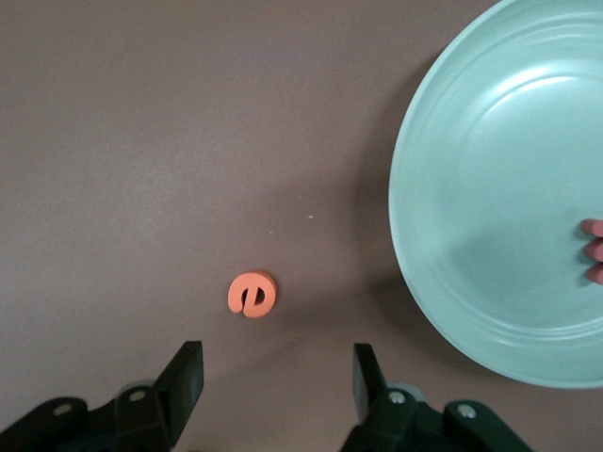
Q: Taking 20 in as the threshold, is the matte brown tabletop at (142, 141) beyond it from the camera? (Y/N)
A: N
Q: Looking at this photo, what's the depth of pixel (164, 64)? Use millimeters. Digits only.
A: 190
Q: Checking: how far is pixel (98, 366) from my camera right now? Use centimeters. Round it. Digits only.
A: 21
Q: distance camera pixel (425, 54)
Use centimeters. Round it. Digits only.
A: 19
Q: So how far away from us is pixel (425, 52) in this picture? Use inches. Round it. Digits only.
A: 7
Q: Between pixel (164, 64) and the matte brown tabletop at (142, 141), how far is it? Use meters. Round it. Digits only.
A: 0.04
